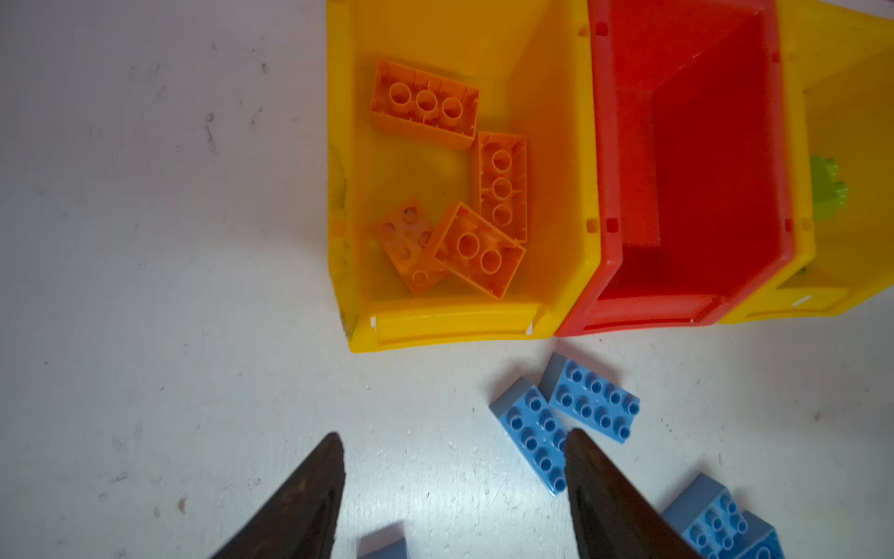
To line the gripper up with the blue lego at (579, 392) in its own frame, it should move 8.6 centimeters to the right and 7.1 centimeters down.
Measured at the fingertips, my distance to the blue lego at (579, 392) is 14.4 centimeters.
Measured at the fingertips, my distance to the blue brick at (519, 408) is 11.7 centimeters.
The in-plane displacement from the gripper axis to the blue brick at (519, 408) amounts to 4.5 centimeters to the right and 7.3 centimeters down.
